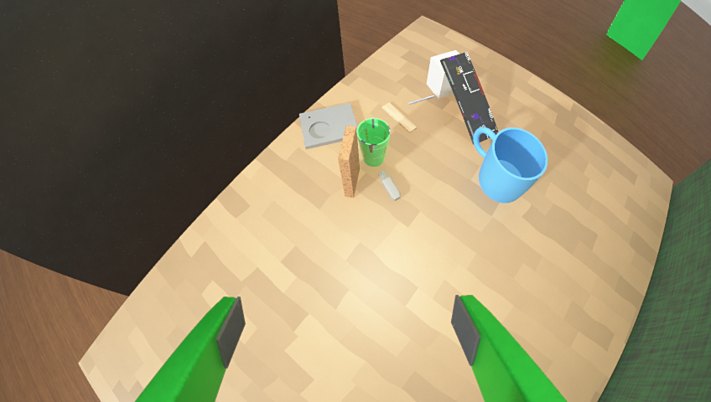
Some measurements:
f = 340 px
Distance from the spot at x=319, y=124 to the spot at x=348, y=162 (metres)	0.188 meters
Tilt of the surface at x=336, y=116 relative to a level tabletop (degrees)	0 deg
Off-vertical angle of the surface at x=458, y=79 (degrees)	58 deg
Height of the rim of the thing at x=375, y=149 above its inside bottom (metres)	0.073 meters
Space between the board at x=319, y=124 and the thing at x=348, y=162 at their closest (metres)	0.055 meters
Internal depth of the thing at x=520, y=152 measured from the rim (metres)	0.085 meters
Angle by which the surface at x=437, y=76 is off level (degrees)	90 deg
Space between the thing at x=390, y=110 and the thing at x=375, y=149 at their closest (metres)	0.062 meters
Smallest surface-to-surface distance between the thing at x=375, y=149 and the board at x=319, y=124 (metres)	0.029 meters
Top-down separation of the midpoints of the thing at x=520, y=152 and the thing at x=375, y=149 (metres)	0.219 meters
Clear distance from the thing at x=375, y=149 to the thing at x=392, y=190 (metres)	0.015 meters
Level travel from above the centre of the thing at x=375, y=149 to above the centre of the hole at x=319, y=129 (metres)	0.107 meters
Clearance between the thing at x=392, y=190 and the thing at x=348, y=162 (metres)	0.032 meters
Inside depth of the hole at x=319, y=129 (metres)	0.005 meters
